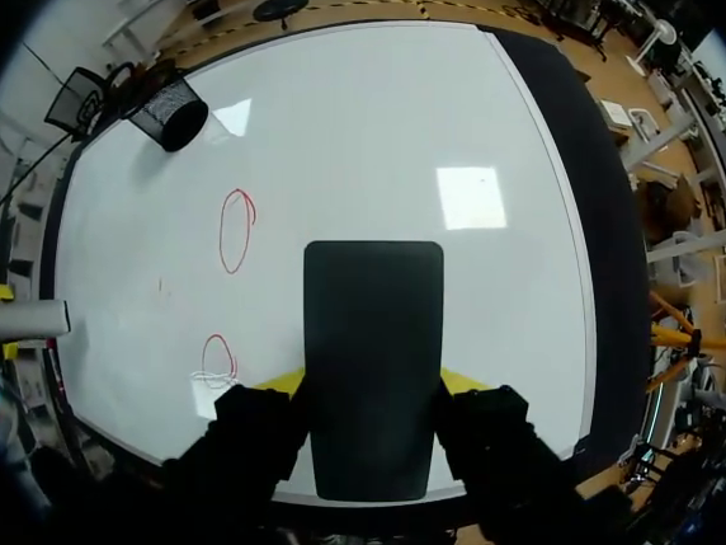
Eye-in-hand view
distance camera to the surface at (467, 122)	0.227 meters
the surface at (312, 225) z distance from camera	0.225 meters
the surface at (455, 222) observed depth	0.216 meters
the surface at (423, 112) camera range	0.231 meters
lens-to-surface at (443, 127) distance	0.228 meters
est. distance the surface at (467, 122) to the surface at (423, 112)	0.047 meters
